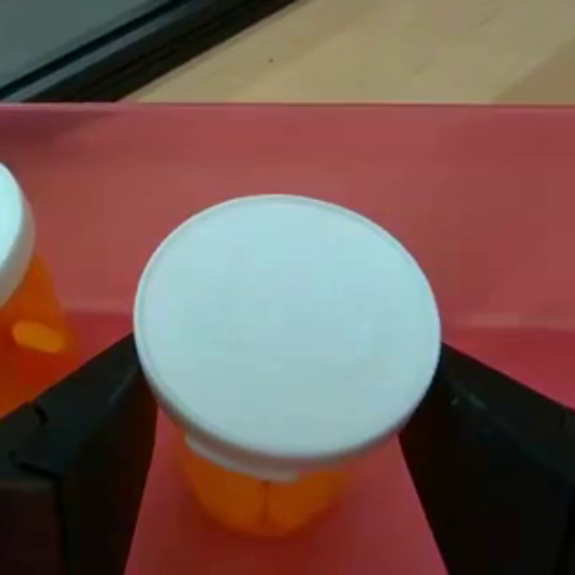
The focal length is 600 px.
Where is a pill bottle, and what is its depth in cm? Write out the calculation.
Pixel: (288, 317)
Endpoints: (160, 404), (433, 298)
Apparent span = √((433 − 160)² + (404 − 298)²) = 293 px
Real span ≈ 3.8 cm
Distance = focal length × real span / apparent span = 600 × 3.8 / 293 = 7.8 cm
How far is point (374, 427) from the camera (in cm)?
6.9
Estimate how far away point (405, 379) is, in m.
0.07
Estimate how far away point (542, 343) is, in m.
0.15
